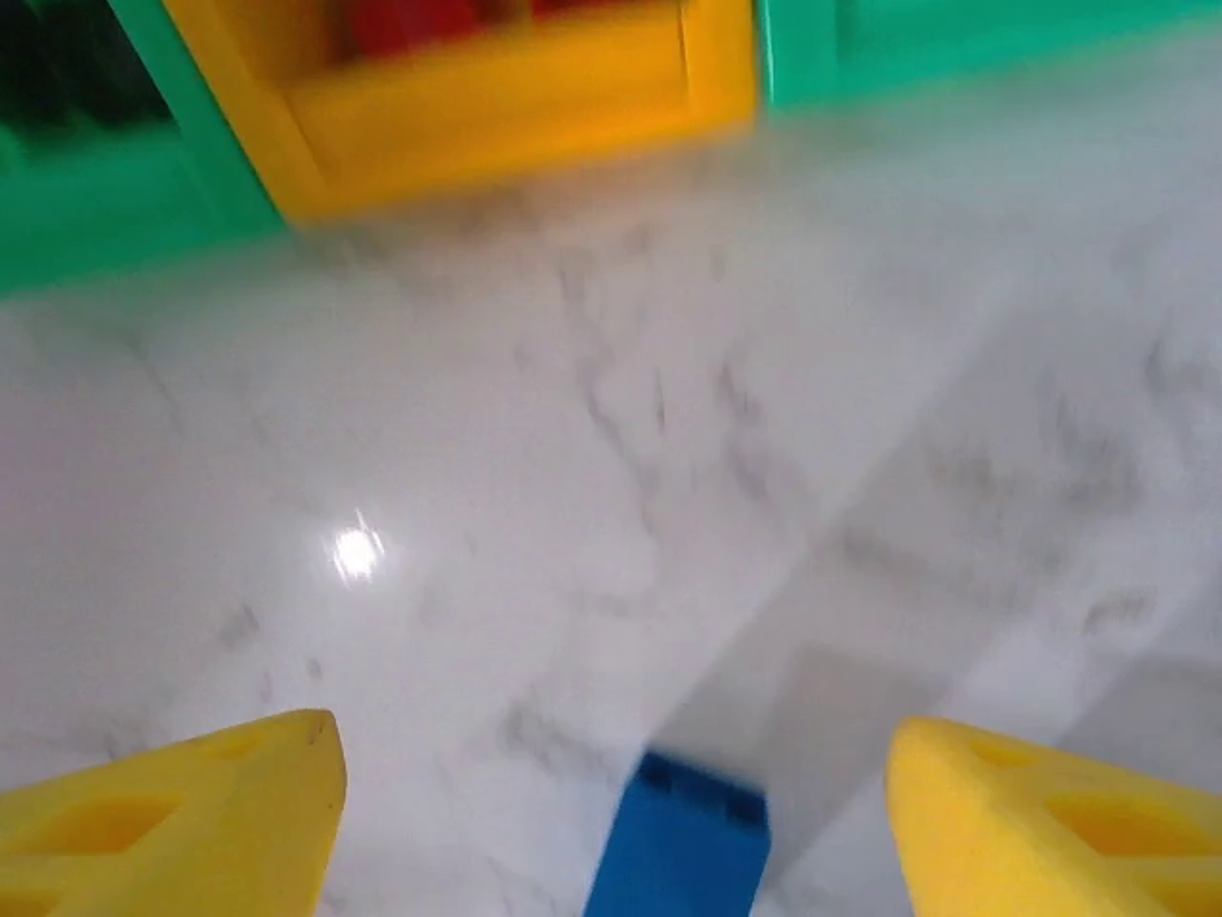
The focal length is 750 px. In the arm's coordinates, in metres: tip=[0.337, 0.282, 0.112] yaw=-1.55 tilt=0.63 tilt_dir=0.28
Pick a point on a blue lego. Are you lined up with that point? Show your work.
Blue lego: pixel (690, 841)
Spot straight below the gripper: (688, 676)
Error right in the picture ≈ 0.003 m
Error up in the picture ≈ -0.030 m
Picture right, in the arm's axes = (cos(yaw), sin(yaw)) = (cos(-1.55), sin(-1.55)) = (0.021, -1.000)
Picture up, in the arm's axes = (-sin(yaw), cos(yaw)) = (1.000, 0.021)
Move = error right × picture right + error up × picture up = 0.003 × (0.021, -1.000) + (-0.030) × (1.000, 0.021) = (-0.030, -0.004) m
Target = tip + move = (0.337, 0.282) + (-0.030, -0.004) = (0.307, 0.278) m
Length of the move = √((-0.030)² + (-0.004)²) = 0.030 m
Lined up (within 0.02 m)? 0.030 ≥ 0.02, so no
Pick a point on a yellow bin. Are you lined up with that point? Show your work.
Yellow bin: pixel (340, 134)
Spot straight below the gripper: (688, 676)
Error right in the picture ≈ -0.075 m
Error up in the picture ≈ 0.126 m
Picture right, in the arm's axes = (cos(yaw), sin(yaw)) = (cos(-1.55), sin(-1.55)) = (0.021, -1.000)
Picture up, in the arm's axes = (-sin(yaw), cos(yaw)) = (1.000, 0.021)
Move = error right × picture right + error up × picture up = -0.075 × (0.021, -1.000) + 0.126 × (1.000, 0.021) = (0.124, 0.078) m
Target = tip + move = (0.337, 0.282) + (0.124, 0.078) = (0.461, 0.360) m
Length of the move = √(0.124² + 0.078²) = 0.146 m
Lined up (within 0.02 m)? 0.146 ≥ 0.02, so no
